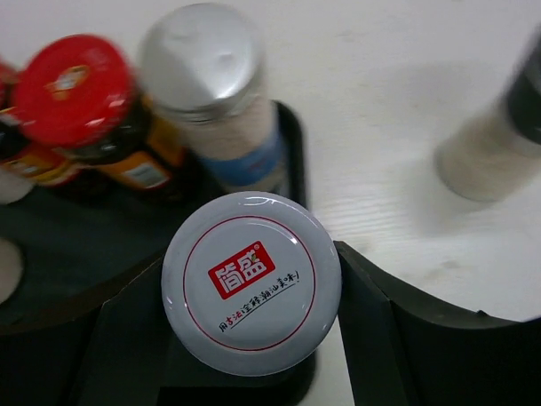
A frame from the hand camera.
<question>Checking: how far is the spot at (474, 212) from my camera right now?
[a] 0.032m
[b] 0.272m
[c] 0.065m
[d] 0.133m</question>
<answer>[b] 0.272m</answer>
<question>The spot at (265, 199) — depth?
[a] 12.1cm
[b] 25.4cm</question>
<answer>[a] 12.1cm</answer>
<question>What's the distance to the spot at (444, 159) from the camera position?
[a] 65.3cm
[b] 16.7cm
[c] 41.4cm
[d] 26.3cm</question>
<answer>[d] 26.3cm</answer>
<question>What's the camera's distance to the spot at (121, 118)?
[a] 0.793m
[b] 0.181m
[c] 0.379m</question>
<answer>[b] 0.181m</answer>
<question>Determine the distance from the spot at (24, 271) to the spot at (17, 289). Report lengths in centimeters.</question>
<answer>1.6cm</answer>
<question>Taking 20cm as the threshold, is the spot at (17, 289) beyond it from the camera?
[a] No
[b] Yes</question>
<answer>[b] Yes</answer>
